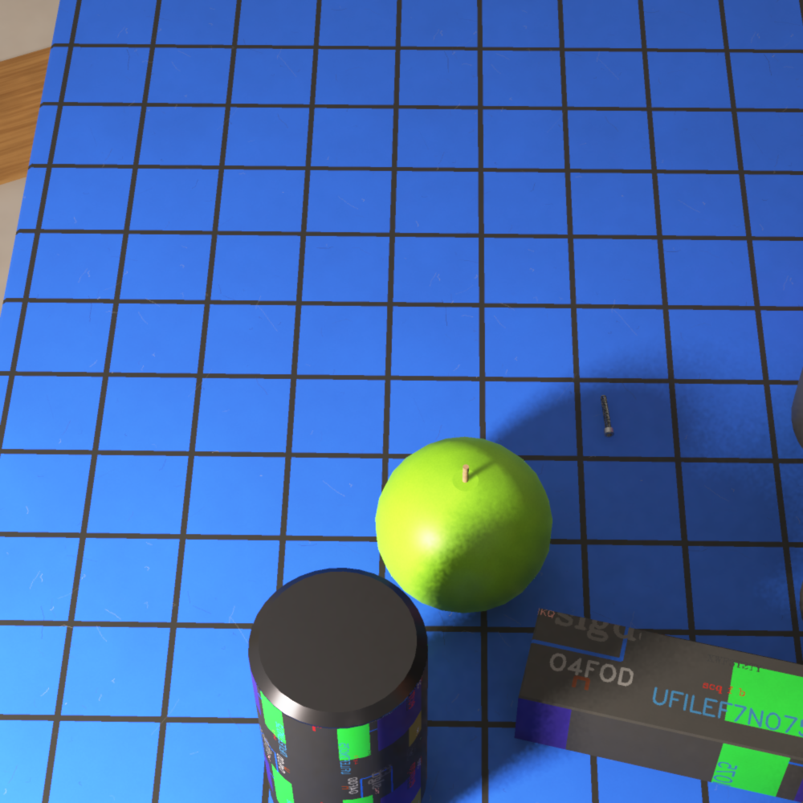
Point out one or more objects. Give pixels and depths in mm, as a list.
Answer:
- can (341, 690): 657 mm

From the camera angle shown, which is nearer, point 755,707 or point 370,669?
point 370,669

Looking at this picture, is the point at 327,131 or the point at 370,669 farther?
the point at 327,131

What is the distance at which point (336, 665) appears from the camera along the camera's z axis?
2.174 feet

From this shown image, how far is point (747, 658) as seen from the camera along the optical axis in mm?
755

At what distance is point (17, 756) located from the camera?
77.5 centimetres

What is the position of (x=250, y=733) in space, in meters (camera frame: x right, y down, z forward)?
(-0.064, 0.141, 0.780)

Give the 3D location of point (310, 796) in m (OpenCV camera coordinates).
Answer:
(-0.035, 0.152, 0.707)

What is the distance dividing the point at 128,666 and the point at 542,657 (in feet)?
0.600

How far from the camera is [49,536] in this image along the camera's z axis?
838mm

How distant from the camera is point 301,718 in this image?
654mm

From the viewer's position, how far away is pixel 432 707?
786 mm

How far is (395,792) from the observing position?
716 millimetres

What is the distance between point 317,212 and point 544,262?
12.1 cm

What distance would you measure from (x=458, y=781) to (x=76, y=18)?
1.672 feet

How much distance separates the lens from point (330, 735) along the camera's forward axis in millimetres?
657

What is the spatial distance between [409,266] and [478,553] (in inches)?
8.47

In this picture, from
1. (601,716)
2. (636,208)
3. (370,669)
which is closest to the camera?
(370,669)
